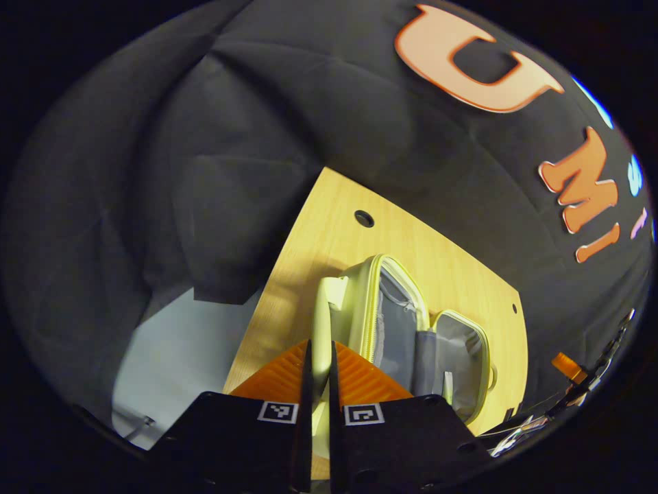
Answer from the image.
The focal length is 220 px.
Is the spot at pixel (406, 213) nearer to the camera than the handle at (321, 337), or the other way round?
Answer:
The handle at (321, 337).
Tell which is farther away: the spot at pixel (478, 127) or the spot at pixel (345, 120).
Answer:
The spot at pixel (345, 120).
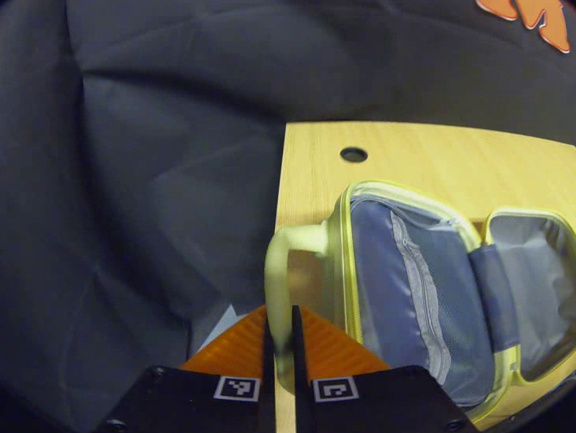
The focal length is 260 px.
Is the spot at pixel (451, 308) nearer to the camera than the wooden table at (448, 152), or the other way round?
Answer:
The spot at pixel (451, 308).
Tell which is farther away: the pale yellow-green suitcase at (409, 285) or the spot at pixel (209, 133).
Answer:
The spot at pixel (209, 133).
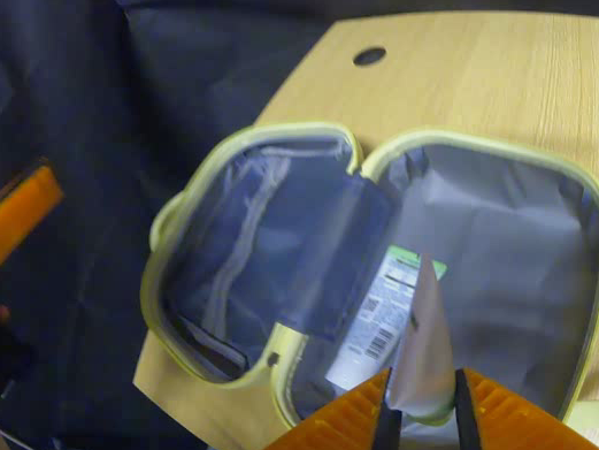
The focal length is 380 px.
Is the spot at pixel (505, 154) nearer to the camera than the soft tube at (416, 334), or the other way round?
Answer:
The soft tube at (416, 334).
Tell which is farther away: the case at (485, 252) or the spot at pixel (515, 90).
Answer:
The spot at pixel (515, 90).
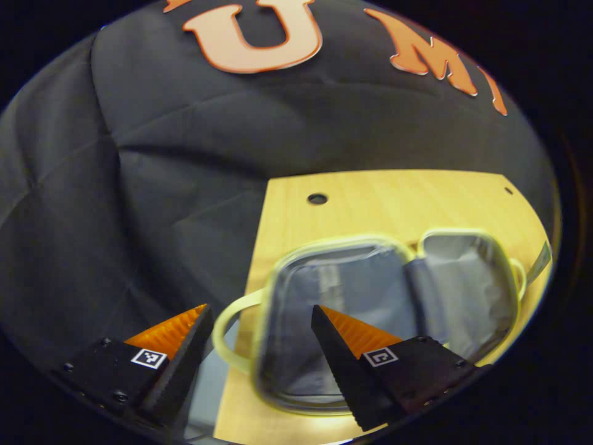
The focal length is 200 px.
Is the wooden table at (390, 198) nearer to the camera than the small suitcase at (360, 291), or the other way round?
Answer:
The small suitcase.
